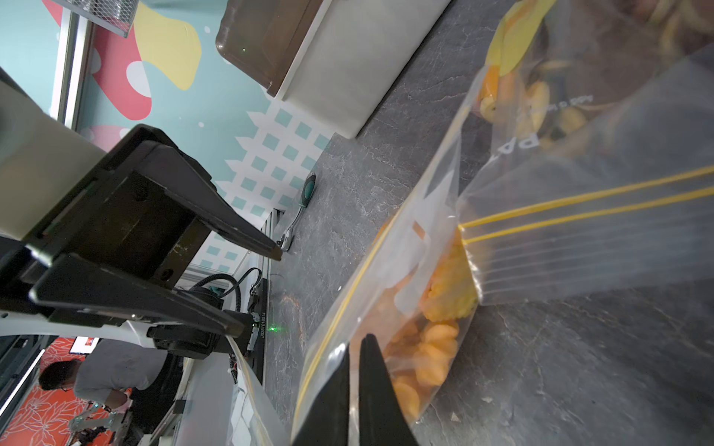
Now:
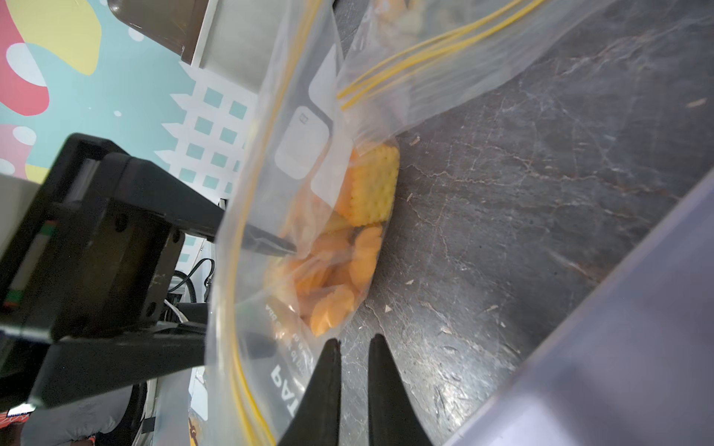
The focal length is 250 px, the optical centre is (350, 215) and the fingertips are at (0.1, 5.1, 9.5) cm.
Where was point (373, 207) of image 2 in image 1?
[453, 304]
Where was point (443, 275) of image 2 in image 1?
[534, 413]
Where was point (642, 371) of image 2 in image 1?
out of view
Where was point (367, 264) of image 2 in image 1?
[438, 370]
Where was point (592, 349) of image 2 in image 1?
out of view
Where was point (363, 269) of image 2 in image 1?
[432, 374]
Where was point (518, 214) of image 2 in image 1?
[656, 385]
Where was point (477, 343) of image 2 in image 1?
out of view
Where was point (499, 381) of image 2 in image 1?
out of view
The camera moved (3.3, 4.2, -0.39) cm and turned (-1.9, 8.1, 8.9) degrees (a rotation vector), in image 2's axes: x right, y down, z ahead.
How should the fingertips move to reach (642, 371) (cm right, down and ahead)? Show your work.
In image 1: out of view, so can't triangulate
Depth ≈ 8.2 cm
Right of the camera ≈ 9.6 cm
Down from the camera ≈ 4.8 cm
Offset = (right, down, depth) − fingertips = (9.6, 4.8, 8.2) − (0.1, 5.1, 9.5) = (9.5, -0.3, -1.3) cm
Would the fingertips close on that exact spot? no
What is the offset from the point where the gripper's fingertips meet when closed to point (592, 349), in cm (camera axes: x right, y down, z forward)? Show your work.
In image 1: out of view, so can't triangulate
Depth ≈ 9.1 cm
Right of the camera ≈ 8.9 cm
Down from the camera ≈ 4.6 cm
Offset = (right, down, depth) − fingertips = (8.9, 4.6, 9.1) − (0.1, 5.1, 9.5) = (8.8, -0.5, -0.4) cm
Would the fingertips close on that exact spot? no
